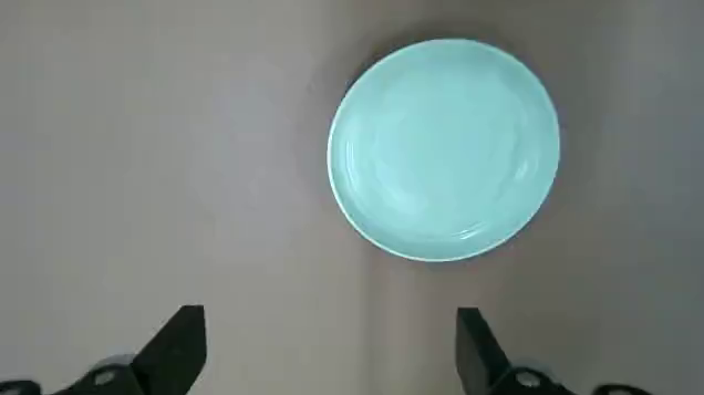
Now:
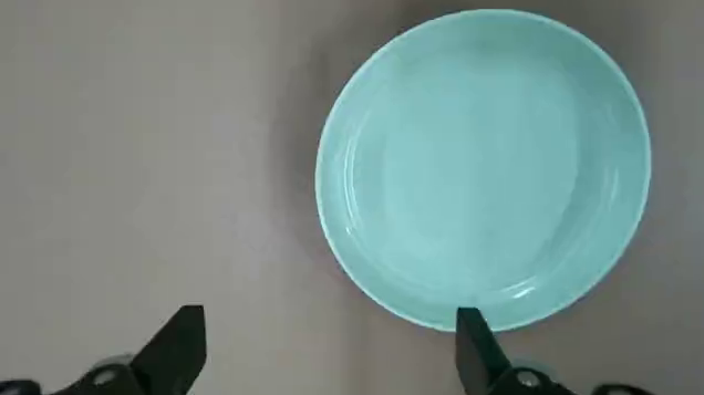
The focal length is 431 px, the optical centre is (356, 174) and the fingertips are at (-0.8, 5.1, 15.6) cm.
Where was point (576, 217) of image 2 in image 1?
[511, 180]
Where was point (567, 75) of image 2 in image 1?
[504, 84]
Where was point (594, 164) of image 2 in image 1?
[523, 144]
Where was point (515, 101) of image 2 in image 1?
[468, 101]
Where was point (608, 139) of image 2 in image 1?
[531, 128]
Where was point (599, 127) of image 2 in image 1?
[525, 119]
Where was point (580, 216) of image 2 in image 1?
[514, 179]
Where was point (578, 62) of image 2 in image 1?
[510, 75]
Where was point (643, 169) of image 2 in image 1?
[556, 147]
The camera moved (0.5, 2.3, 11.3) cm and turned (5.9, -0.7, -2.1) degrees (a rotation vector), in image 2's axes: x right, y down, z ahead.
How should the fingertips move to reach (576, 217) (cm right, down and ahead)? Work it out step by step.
In image 1: (511, 180)
Lens distortion: small
With the camera's turn undone = (511, 180) rotated by (-5.9, 0.7, 2.1) degrees = (517, 231)
Shift in x = 517 - 576 = -59 px
Pixels from centre = 517 - 356 = 161 px
Depth = (focal length · move right - pixels from centre · move ahead) / shift = (431 · 0.5 - 161 · 11.3) / (-59) = (215.5 - 1819.3) / (-59) = -1603.8 / (-59) = 27.2 cm
Right of the camera ≈ 14.1 cm
Down from the camera ≈ 2.7 cm
From the fingertips = (right, down, depth) - fingertips = (14.1, 2.7, 27.2) - (-0.8, 5.1, 15.6) = (14.9, -2.4, 11.6) cm
Between the fingers? no
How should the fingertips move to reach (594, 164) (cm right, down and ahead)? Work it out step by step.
In image 1: (523, 144)
Lens distortion: small
With the camera's turn undone = (523, 144) rotated by (-5.9, 0.7, 2.1) degrees = (529, 195)
Shift in x = 529 - 594 = -65 px
Pixels from centre = 529 - 356 = 173 px
Depth = (focal length · move right - pixels from centre · move ahead) / shift = (431 · 0.5 - 173 · 11.3) / (-65) = (215.5 - 1954.9) / (-65) = -1739.4 / (-65) = 26.8 cm
Right of the camera ≈ 15.0 cm
Down from the camera ≈ -0.6 cm
From the fingertips = (right, down, depth) - fingertips = (15.0, -0.6, 26.8) - (-0.8, 5.1, 15.6) = (15.8, -5.7, 11.2) cm
Between the fingers? no
